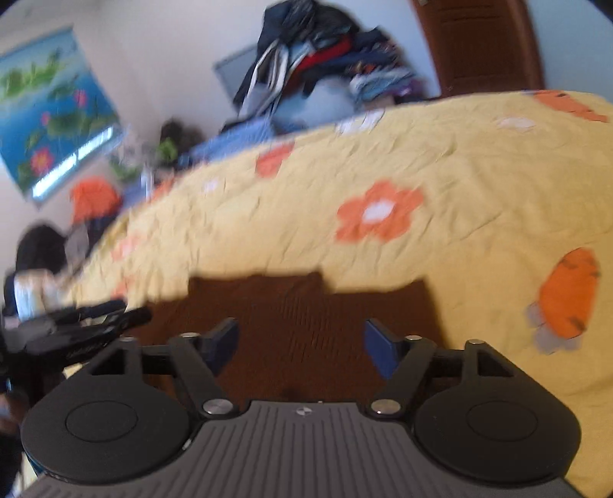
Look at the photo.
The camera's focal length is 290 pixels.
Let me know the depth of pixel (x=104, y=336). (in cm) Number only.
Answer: 18.8
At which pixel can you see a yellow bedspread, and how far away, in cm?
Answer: (x=441, y=161), 29.8 centimetres
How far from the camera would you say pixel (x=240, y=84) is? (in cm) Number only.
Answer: 211.5
